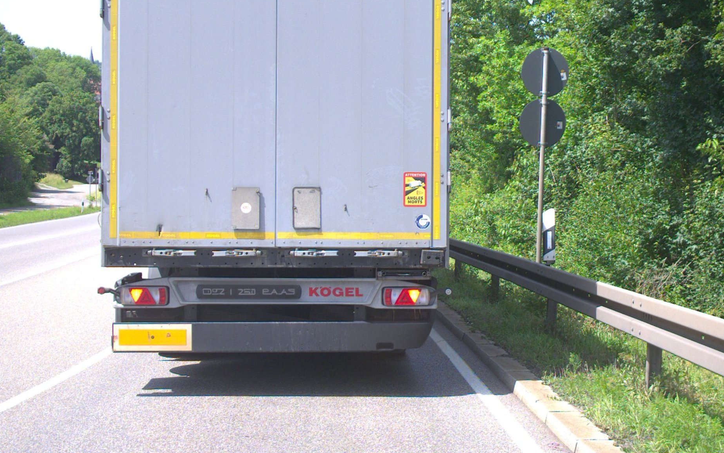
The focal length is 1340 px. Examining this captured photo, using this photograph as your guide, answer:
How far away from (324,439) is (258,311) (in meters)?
2.33

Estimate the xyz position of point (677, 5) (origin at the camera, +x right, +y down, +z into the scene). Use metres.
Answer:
(3.84, -2.67, 16.28)

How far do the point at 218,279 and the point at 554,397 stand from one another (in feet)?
11.3

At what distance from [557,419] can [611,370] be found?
7.51ft

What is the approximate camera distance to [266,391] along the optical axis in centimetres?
1031

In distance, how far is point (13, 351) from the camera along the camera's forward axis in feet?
41.8

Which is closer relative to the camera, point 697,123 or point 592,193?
point 697,123

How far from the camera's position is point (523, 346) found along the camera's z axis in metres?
12.4

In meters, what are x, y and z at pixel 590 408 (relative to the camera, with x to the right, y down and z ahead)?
(1.53, 1.21, 8.99)

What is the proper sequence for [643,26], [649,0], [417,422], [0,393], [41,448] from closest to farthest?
[41,448] < [417,422] < [0,393] < [649,0] < [643,26]

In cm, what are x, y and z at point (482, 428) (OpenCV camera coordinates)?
(81, 134, 899)

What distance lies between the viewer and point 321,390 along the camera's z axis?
10368mm

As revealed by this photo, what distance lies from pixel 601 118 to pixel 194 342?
1459cm

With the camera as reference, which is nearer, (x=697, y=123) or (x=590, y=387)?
(x=590, y=387)

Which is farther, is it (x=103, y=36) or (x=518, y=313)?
(x=518, y=313)

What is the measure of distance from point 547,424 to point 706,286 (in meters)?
9.78

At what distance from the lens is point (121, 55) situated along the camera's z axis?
967cm

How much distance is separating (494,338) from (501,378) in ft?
7.16

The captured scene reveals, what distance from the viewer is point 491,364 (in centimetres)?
1203

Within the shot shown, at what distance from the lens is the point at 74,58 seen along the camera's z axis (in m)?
9.64

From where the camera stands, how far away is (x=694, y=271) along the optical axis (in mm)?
17090

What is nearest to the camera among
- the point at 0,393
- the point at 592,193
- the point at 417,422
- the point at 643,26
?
the point at 417,422

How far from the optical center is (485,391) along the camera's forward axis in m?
10.5
